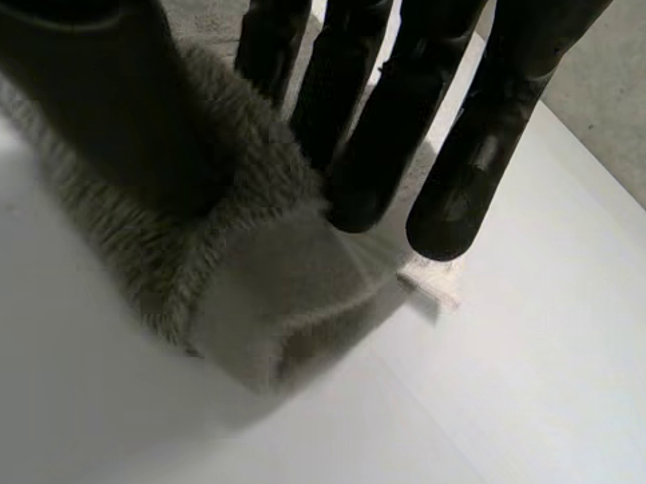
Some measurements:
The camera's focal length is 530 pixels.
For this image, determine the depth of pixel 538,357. Roughly 0.226 m.
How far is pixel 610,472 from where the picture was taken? 0.207 m from the camera.
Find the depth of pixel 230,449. I'd say 0.116 m.
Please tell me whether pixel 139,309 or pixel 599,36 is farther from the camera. Pixel 599,36, by depth.
